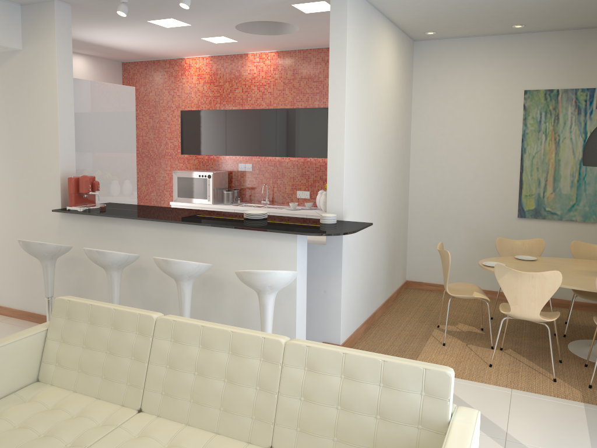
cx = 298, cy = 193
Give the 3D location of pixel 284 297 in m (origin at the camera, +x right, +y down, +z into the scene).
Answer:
(-0.11, 0.82, 4.07)

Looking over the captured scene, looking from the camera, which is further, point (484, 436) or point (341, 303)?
point (341, 303)

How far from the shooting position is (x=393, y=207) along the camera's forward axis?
6014 mm

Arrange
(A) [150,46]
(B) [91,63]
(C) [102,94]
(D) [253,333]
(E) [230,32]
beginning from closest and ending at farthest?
(D) [253,333], (C) [102,94], (E) [230,32], (A) [150,46], (B) [91,63]

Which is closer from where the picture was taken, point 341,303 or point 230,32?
point 341,303

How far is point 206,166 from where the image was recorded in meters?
8.03

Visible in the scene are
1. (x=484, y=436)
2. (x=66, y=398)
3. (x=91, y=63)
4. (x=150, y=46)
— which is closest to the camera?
(x=66, y=398)

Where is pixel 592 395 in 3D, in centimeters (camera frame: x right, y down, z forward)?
(223, 153, 392)

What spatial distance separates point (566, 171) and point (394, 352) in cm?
302

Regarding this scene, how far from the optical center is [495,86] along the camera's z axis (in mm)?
6174

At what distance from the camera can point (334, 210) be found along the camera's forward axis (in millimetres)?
4506

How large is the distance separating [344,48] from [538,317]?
272cm

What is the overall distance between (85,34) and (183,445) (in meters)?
5.53

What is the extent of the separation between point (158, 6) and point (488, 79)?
12.7 feet

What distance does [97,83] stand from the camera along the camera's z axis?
18.3 feet

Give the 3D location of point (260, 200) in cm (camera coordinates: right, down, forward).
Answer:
(-57, 10, 767)

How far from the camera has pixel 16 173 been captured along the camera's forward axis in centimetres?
528

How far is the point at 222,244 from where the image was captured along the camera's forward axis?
4.28 meters

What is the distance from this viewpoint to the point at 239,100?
7.68m

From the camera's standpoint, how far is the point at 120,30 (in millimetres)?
6150

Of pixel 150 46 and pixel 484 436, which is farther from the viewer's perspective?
pixel 150 46

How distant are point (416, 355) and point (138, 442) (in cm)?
285

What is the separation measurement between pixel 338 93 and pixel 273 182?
3.29 m
